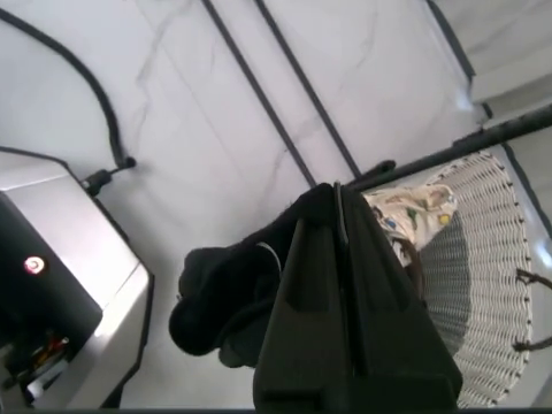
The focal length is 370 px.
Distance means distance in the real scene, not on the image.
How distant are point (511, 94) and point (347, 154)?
61.6 cm

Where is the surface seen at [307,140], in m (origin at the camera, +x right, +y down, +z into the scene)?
(0.091, -0.188, 1.060)

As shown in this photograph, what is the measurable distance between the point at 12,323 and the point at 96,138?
439mm

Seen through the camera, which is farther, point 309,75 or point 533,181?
point 533,181

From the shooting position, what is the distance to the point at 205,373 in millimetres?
892

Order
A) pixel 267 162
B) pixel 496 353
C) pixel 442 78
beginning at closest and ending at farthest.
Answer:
1. pixel 496 353
2. pixel 267 162
3. pixel 442 78

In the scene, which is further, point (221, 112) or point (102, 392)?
point (221, 112)

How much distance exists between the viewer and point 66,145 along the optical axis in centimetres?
85.5

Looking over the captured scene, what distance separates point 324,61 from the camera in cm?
111.5

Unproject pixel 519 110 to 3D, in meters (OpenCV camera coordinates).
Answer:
(0.800, -0.317, 1.166)

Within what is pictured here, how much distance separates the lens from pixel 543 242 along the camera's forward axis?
132.5 cm

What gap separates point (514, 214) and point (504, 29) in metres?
0.798

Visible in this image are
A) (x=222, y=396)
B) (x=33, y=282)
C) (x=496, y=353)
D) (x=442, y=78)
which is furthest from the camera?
(x=442, y=78)

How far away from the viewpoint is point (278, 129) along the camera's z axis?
1.032 metres

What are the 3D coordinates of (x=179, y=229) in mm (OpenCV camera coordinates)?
(-230, 54, 914)

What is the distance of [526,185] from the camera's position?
1.323 metres

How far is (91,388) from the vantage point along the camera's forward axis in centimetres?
59.9

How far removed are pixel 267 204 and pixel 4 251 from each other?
57.0 cm

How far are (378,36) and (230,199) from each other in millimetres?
742

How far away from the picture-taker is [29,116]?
835 millimetres

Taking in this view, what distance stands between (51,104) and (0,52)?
14.0 centimetres

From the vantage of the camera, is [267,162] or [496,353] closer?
[496,353]

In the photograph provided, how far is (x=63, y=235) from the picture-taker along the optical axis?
60.3 centimetres
